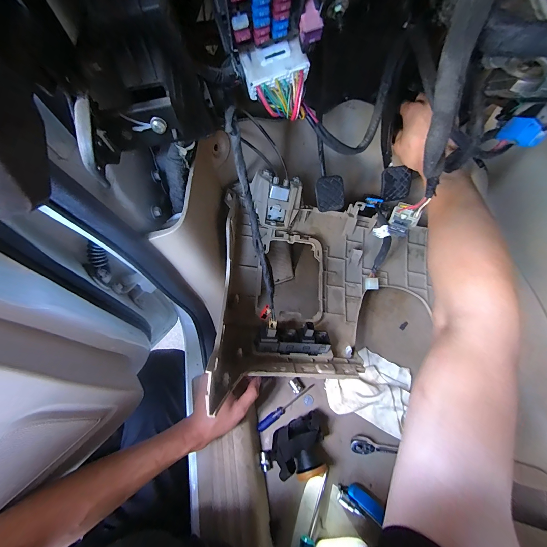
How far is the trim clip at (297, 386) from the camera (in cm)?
50.7
